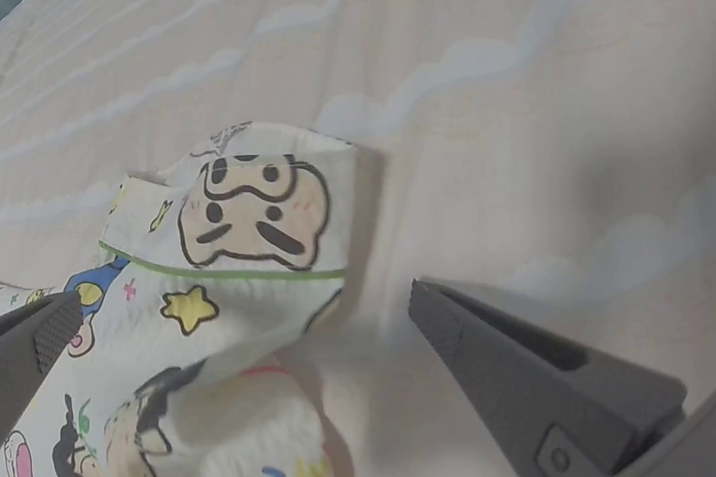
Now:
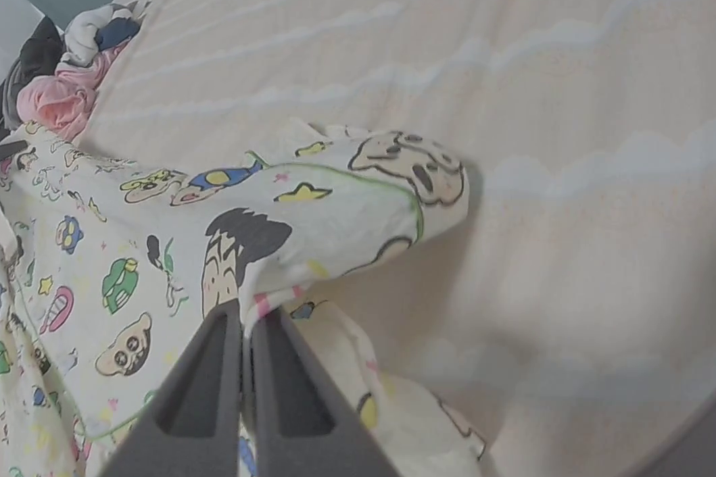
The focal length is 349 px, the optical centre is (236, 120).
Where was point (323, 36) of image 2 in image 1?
[153, 104]
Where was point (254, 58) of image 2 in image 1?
[83, 138]
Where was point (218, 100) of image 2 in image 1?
[48, 200]
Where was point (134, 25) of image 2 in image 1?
out of view
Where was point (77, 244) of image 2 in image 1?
out of view
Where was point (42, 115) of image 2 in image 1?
out of view
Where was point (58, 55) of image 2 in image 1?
out of view
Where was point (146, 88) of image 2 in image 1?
out of view
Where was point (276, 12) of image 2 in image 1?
[105, 74]
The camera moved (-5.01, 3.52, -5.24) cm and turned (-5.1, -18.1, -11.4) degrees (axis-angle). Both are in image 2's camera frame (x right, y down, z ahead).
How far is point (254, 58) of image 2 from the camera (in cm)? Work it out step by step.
In image 1: (83, 138)
Lens distortion: too large to triangulate
Depth ≈ 34.3 cm
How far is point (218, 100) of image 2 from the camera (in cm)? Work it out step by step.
In image 1: (48, 200)
Lens distortion: too large to triangulate
Depth ≈ 33.6 cm
